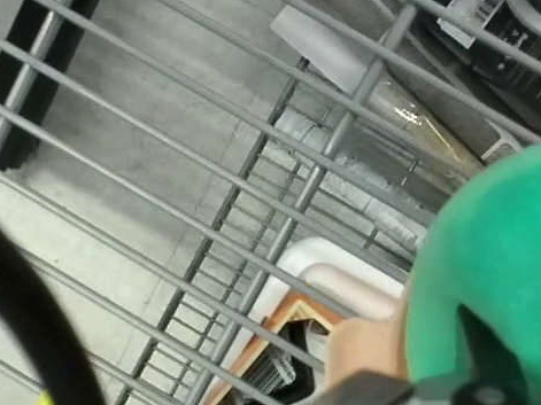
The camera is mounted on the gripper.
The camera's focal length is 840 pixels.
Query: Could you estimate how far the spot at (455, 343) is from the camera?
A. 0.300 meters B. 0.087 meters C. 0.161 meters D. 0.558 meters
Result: C
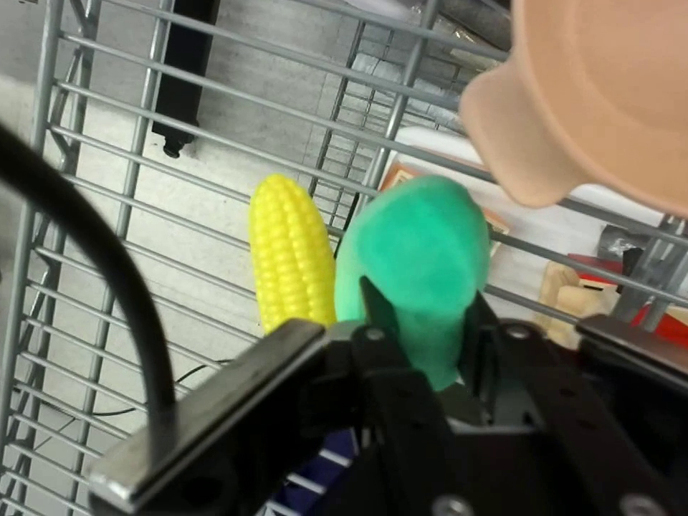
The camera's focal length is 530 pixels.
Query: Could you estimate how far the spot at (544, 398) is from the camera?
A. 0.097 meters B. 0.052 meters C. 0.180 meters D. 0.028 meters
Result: A
